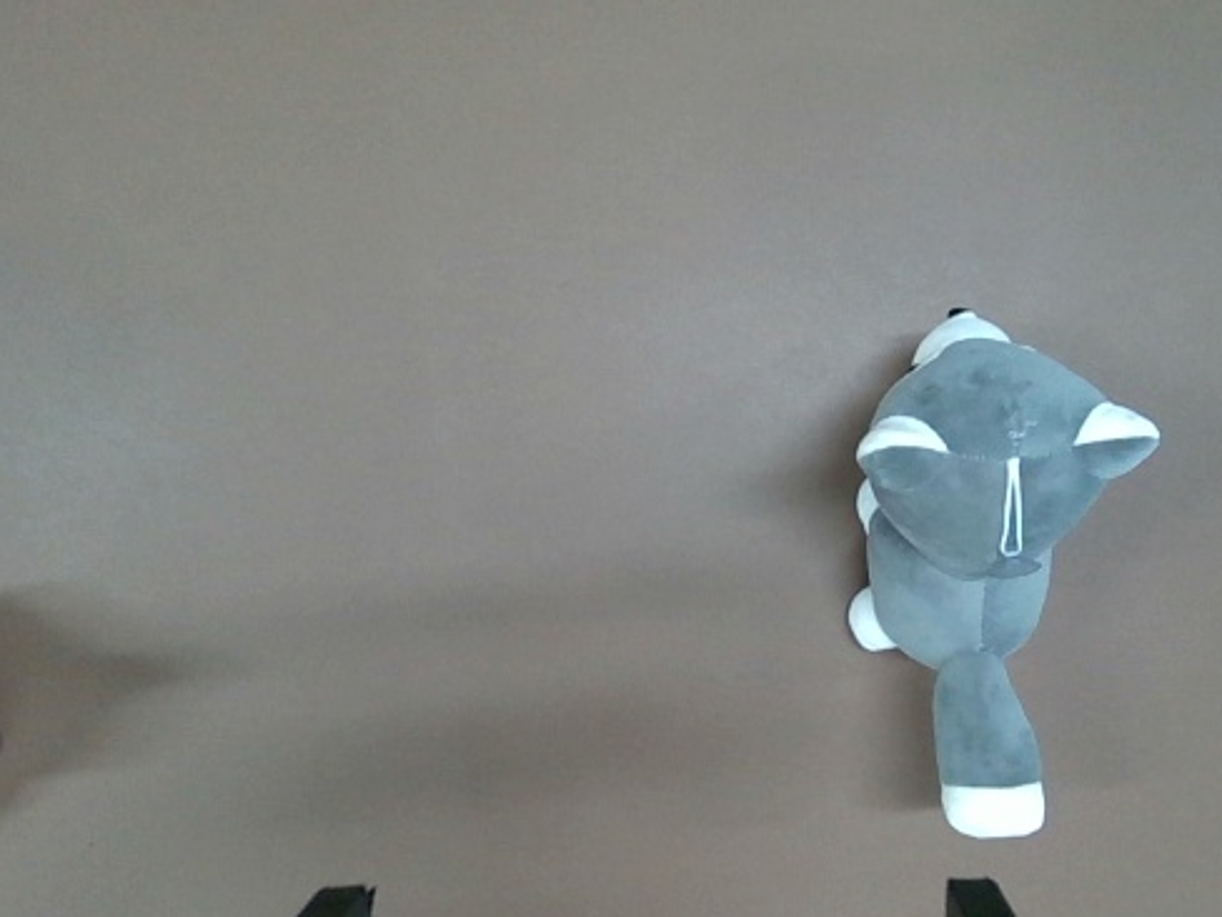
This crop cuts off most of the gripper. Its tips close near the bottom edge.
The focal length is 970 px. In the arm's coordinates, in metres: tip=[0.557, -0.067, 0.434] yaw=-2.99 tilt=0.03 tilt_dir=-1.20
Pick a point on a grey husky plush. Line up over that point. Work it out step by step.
Grey husky plush: at (995, 527)
Going straight down, the gripper lands at: (706, 581)
Offset right in the picture ≈ 0.140 m
Offset up in the picture ≈ 0.040 m
Picture right, in the arm's axes = (cos(yaw), sin(yaw)) = (cos(-2.99), sin(-2.99)) = (-0.989, -0.151)
Picture up, in the arm's axes = (-sin(yaw), cos(yaw)) = (0.151, -0.989)
Move = offset right * picture right + offset up * picture up = 0.140 * (-0.989, -0.151) + 0.040 * (0.151, -0.989) = (-0.132, -0.061) m
New position = tip + move = (0.557, -0.067) + (-0.132, -0.061) = (0.425, -0.128) m
Distance to move = sqrt((-0.132)^2 + (-0.061)^2) = 0.145 m
Already lined up (within 0.02 m)? 0.145 >= 0.02, so no
